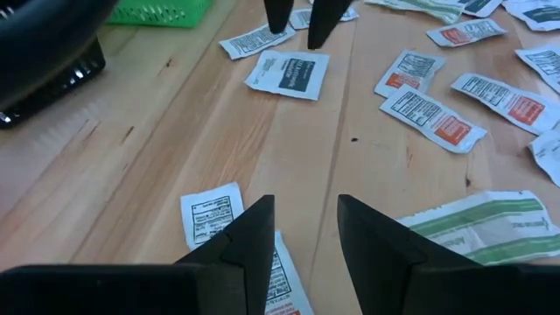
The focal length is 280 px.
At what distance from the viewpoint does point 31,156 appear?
186mm

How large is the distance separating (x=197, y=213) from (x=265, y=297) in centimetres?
8.3

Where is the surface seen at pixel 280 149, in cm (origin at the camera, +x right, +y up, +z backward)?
(-0.1, 0.7, -17.9)

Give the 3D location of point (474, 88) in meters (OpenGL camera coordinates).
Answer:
(0.137, 0.051, -0.199)

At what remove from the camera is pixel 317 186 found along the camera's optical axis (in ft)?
0.53

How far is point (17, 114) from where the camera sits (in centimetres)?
19.7

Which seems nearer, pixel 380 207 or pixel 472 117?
pixel 380 207

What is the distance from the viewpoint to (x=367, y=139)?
181 mm

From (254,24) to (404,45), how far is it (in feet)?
0.45

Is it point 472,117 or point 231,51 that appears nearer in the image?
point 472,117

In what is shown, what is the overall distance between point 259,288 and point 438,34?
0.26 metres

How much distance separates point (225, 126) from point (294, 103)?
5.1cm

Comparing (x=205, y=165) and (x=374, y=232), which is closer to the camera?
(x=374, y=232)

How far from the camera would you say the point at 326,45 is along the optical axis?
24.1 centimetres

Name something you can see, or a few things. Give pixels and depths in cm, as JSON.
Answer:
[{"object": "printed packet", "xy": [214, 213], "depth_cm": 15.6}]

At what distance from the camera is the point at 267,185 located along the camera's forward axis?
0.17m

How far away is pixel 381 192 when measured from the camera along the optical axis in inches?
6.22

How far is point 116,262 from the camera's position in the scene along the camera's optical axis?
14.3 centimetres
